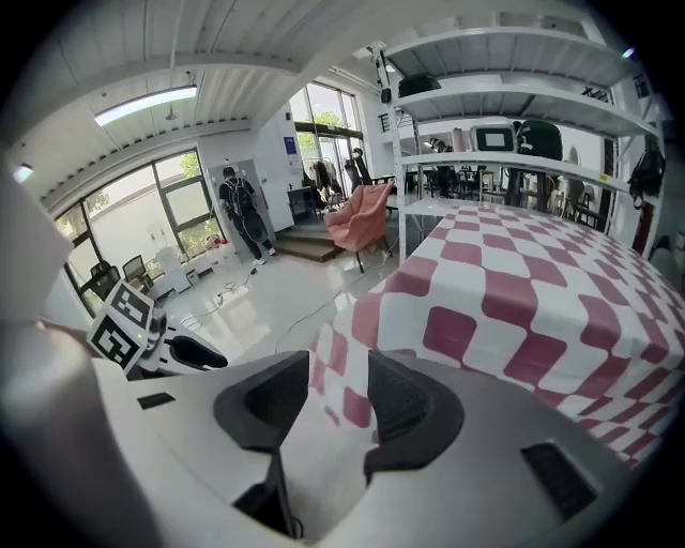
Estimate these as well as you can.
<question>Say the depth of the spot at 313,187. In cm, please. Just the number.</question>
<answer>403.7</answer>
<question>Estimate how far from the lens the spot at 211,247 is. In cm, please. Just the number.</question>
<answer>286.0</answer>
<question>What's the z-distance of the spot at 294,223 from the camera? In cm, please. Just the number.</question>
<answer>372.5</answer>
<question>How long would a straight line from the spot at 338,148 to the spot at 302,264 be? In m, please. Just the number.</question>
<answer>4.883</answer>
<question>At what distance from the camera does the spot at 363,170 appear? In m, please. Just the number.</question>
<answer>2.276</answer>
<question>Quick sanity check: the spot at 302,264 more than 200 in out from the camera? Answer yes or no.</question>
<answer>No.</answer>
